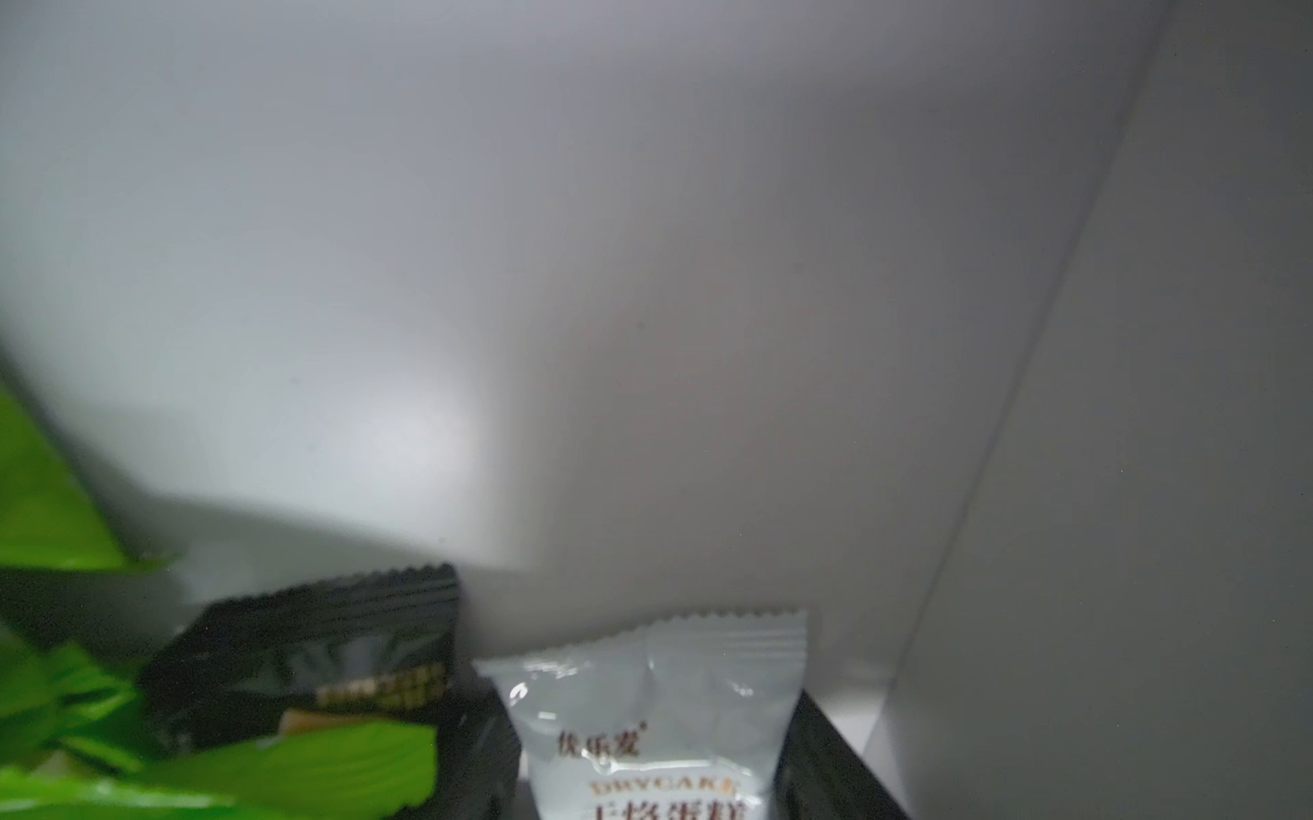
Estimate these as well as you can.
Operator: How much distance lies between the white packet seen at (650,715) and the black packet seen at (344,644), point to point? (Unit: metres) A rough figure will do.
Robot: Approximately 0.05 m
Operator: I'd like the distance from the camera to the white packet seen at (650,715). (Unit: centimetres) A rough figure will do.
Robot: Approximately 8 cm
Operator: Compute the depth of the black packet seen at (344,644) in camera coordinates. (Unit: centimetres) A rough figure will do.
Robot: Approximately 7 cm
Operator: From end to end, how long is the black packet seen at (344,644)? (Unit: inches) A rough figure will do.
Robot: Approximately 2 in
